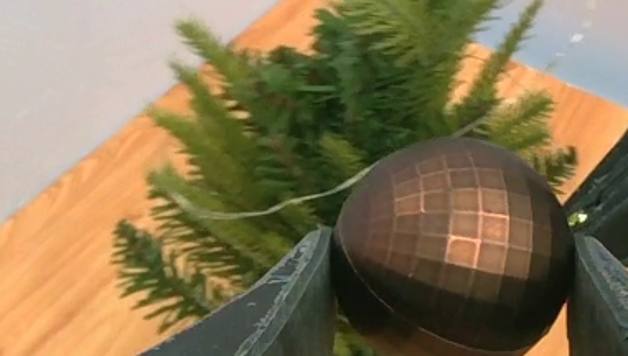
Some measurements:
Between the surface at [239, 343] and the surface at [233, 70], which is further from where the shot was taken? The surface at [233, 70] sits farther back.
Estimate how far the surface at [239, 343] lies from the surface at [119, 338] in the physical scene. Roughly is fine. Close to 55 centimetres.
Out of the surface at [45, 88] and the surface at [328, 322], which one is the farther away? The surface at [45, 88] is the more distant one.
